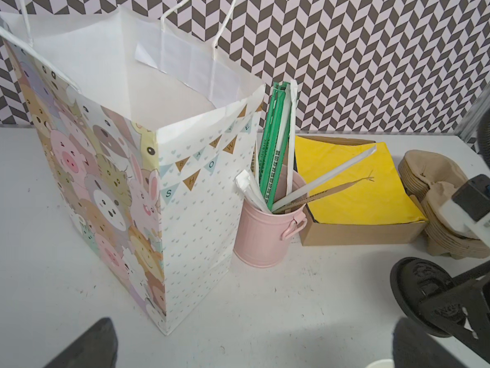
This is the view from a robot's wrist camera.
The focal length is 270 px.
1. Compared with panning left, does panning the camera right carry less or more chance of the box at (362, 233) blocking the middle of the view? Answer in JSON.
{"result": "more"}
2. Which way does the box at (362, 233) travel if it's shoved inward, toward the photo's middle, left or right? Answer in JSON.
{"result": "left"}
